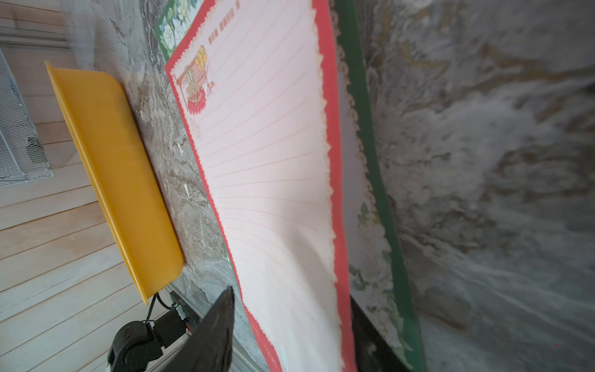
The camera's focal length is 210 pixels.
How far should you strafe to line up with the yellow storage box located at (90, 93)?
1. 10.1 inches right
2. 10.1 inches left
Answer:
2. 10.1 inches left
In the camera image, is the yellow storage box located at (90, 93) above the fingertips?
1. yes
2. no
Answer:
1. yes
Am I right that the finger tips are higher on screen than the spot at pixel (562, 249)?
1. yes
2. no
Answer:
2. no
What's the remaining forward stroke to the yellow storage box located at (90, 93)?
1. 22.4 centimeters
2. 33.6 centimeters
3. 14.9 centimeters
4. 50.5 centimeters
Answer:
1. 22.4 centimeters
